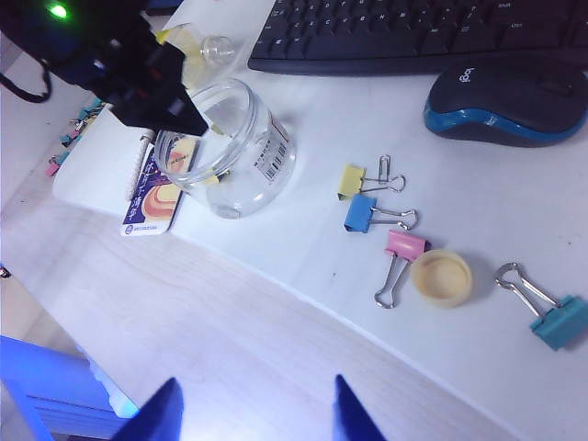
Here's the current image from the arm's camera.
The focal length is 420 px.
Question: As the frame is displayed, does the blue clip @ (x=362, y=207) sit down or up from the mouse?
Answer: down

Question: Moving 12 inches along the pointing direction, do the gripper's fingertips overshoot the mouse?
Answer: yes

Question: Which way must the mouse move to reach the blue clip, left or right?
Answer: left

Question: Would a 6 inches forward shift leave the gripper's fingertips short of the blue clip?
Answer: yes

